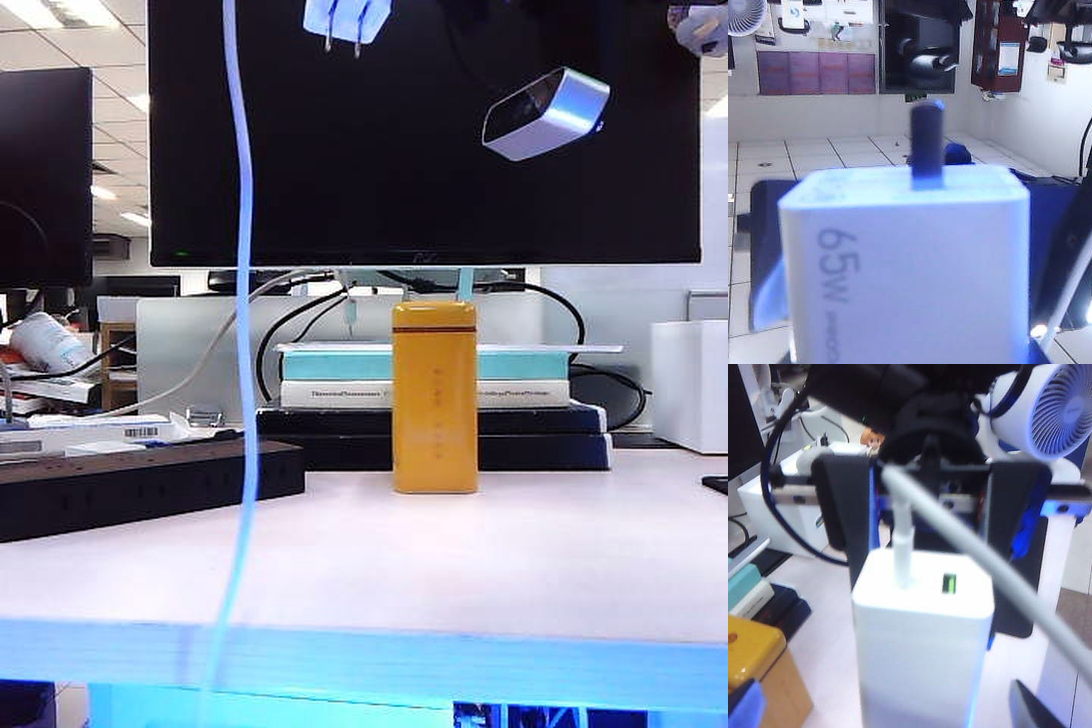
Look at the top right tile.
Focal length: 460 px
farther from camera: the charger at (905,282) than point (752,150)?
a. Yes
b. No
b
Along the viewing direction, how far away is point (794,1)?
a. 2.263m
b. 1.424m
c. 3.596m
c
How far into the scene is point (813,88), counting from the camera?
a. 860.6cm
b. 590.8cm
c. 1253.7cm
b
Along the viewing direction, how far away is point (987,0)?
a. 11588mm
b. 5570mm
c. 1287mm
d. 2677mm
b
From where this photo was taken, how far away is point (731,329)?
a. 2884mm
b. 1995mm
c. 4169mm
a
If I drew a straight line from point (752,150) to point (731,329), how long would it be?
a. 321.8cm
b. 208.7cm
a
